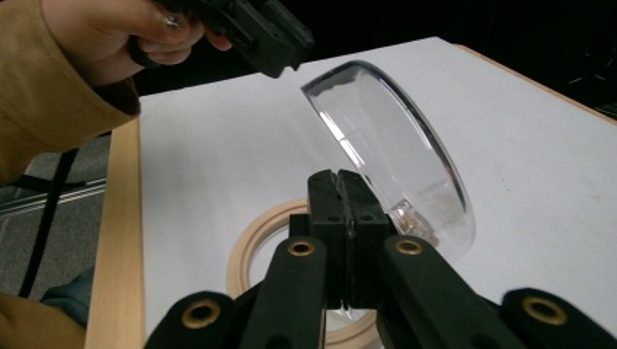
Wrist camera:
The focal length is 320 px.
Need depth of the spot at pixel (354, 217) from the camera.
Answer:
About 7.7 cm from the camera.
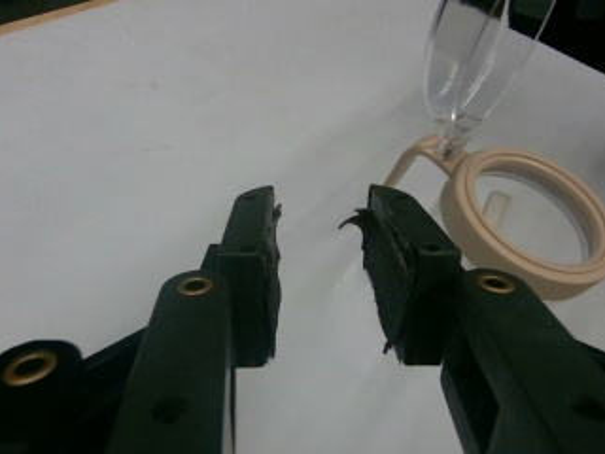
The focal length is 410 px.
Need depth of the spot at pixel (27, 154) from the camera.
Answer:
About 26.4 cm from the camera.
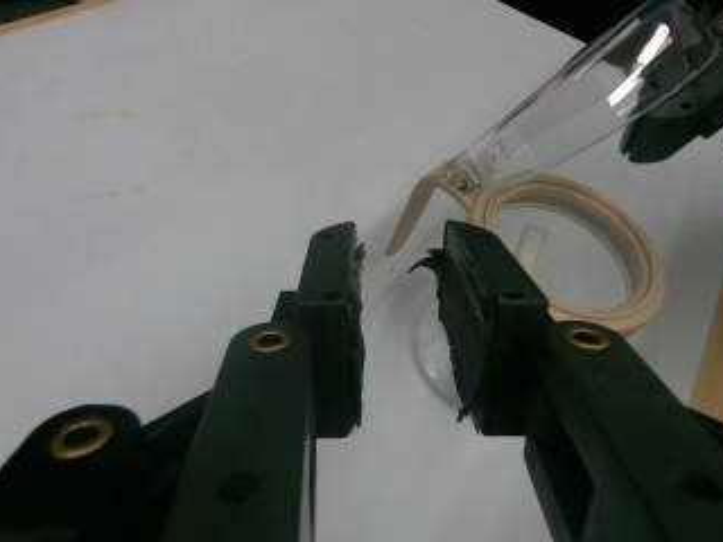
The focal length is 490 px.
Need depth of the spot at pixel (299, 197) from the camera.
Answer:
About 30.9 cm from the camera.
